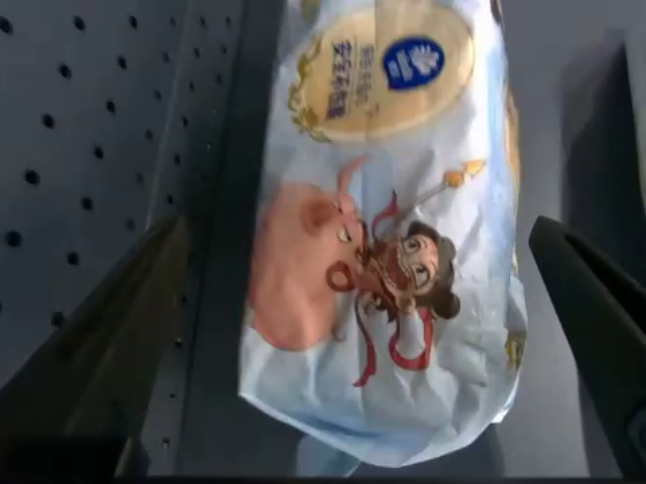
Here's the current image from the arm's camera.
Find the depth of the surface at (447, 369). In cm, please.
Looks like 10.4 cm.
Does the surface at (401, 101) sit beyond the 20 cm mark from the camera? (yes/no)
no
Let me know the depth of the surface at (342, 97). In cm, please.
Approximately 14.1 cm.
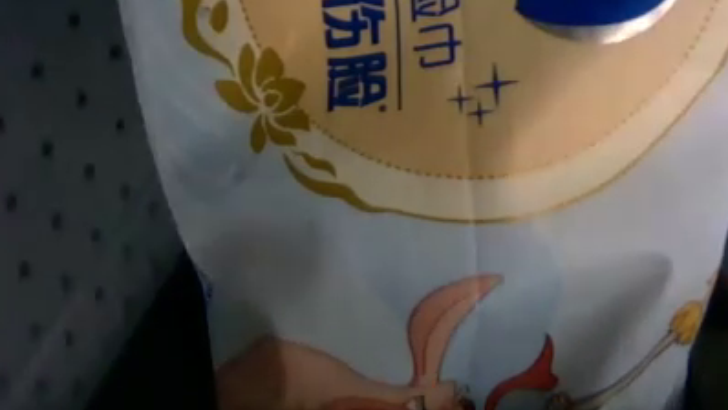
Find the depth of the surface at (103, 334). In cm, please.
Looks like 33.4 cm.
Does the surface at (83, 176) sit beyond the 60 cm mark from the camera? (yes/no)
no
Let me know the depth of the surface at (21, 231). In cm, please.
Approximately 27.0 cm.
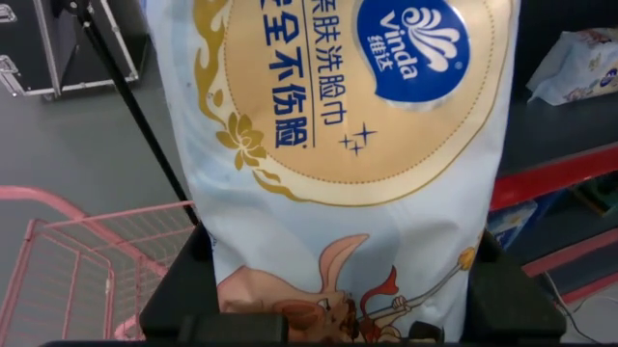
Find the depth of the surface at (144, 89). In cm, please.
Looks like 230.8 cm.
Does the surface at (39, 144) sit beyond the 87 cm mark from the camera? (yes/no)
yes
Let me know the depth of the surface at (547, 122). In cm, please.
Approximately 52.2 cm.
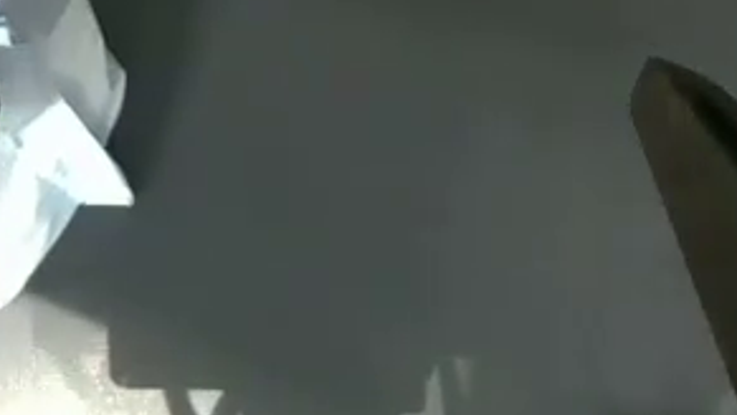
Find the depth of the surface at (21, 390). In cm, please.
Looks like 19.5 cm.
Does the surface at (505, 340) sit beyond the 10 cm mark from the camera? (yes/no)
yes
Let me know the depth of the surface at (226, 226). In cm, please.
Approximately 20.7 cm.
